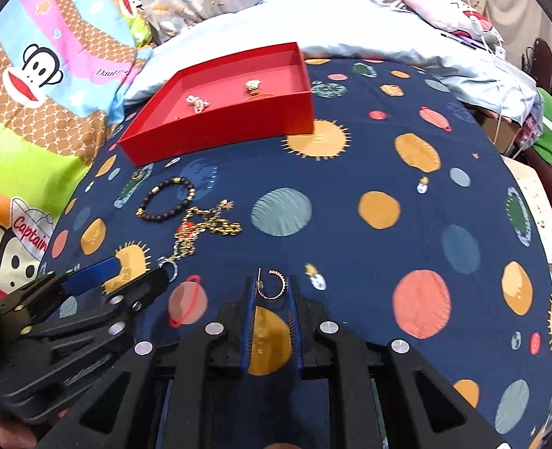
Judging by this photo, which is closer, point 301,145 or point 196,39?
point 301,145

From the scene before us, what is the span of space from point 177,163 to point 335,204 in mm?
190

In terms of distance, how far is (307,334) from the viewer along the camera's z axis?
78mm

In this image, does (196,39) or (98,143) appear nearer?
(98,143)

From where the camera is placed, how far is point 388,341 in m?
0.12

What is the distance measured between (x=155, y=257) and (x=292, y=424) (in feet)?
0.58

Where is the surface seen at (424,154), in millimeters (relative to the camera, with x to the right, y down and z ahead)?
(154, -73, 198)

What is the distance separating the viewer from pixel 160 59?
0.53m

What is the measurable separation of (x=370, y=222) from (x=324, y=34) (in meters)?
0.47

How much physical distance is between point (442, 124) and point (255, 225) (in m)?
0.27

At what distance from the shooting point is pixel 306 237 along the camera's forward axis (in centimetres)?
17.5

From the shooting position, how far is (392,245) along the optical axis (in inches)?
6.21

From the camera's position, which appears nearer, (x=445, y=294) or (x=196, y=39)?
(x=445, y=294)

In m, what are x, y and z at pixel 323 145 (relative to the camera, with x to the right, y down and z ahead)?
(0.048, -0.080, 0.224)

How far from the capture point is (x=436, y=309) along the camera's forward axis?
0.411 ft

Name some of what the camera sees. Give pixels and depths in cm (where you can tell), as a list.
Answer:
- cartoon monkey blanket (38, 76)
- rose-gold hoop earring (272, 285)
- planet-print bedspread (383, 207): 17.6 cm

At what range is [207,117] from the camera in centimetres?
21.7

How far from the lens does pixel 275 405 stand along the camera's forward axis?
0.12 metres
